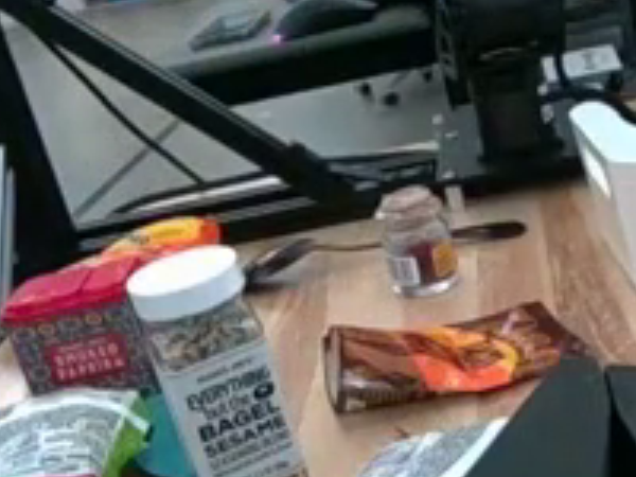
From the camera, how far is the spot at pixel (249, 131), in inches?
30.6in
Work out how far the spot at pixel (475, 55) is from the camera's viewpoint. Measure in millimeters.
724mm
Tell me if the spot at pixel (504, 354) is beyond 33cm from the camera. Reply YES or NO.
YES
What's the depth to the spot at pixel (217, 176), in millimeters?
962mm
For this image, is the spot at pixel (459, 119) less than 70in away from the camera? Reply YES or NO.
YES
